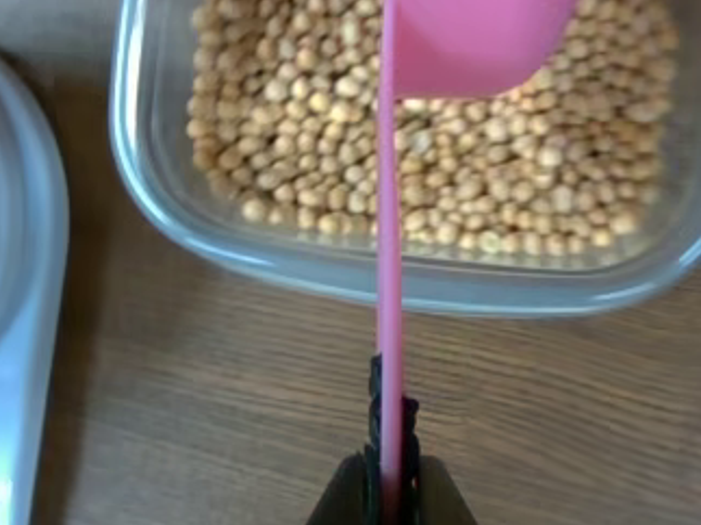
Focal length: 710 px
### Identify whichever of the spot at x=92, y=209 and the spot at x=506, y=313 lies farther from the camera.
It would be the spot at x=92, y=209.

### Identify whichever of the spot at x=137, y=103 and the spot at x=157, y=252 lies farther from the camera.
It would be the spot at x=157, y=252.

### Identify whichever of the spot at x=202, y=176 and the spot at x=215, y=487 lies farther from the camera.
It would be the spot at x=215, y=487.

### What depth would a depth sensor at the camera report for the spot at x=155, y=432?
The depth is 26.7 cm.

### In the actual world, the spot at x=157, y=252 is how far from the spot at x=92, y=209?
Straight line: 3.1 cm.

